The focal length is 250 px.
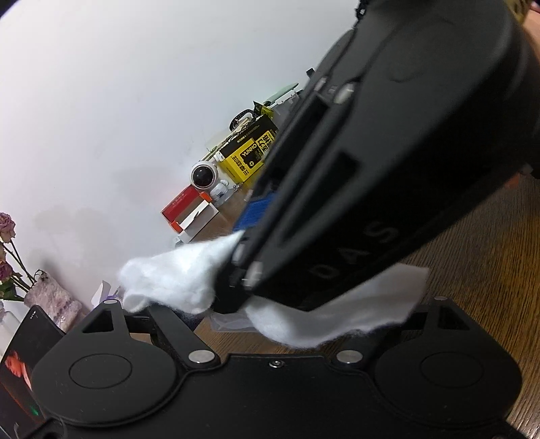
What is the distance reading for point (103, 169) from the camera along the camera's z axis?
1.844 ft

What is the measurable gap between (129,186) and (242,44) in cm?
60.0

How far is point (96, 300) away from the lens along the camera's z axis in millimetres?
409

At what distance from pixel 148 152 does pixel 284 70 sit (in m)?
0.552

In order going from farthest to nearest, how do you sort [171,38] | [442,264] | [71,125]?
[171,38] > [71,125] > [442,264]

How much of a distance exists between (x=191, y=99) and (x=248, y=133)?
0.215 m

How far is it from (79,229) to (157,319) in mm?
682

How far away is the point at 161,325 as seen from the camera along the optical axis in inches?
3.05

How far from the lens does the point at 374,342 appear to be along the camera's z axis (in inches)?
2.54

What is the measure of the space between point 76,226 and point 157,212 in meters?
0.253

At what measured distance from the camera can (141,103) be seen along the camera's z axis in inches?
23.13

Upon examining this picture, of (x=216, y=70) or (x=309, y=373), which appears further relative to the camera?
(x=216, y=70)

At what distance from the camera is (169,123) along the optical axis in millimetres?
638

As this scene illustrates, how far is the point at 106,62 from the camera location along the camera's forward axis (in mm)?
503

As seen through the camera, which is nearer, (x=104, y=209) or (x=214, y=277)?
(x=214, y=277)

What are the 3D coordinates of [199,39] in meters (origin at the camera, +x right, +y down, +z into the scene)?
(-0.253, -0.605, 0.629)

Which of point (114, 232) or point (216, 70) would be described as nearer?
point (114, 232)

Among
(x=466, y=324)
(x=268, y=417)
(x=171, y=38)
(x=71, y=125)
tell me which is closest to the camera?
(x=268, y=417)

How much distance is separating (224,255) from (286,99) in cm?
70.3

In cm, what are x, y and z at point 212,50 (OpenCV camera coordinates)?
(-21.2, -56.8, 65.7)

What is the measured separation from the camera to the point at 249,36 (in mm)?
705

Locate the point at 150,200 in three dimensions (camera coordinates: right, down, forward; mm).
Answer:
(-355, -65, 635)

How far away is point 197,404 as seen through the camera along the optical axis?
0.132ft
